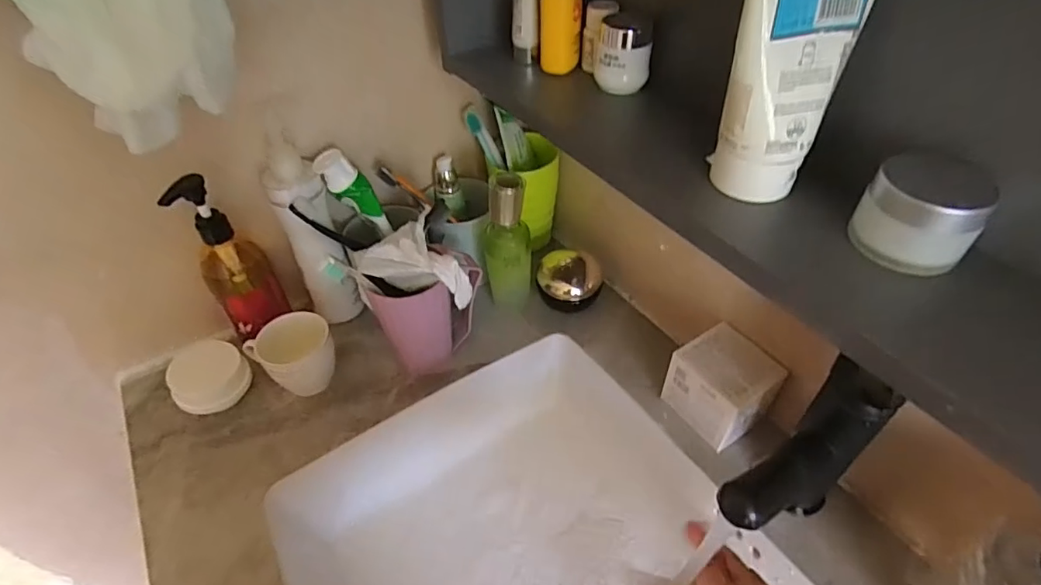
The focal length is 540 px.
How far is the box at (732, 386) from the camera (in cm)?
47.0
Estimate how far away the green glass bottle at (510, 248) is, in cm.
54.3
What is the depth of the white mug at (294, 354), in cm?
51.2
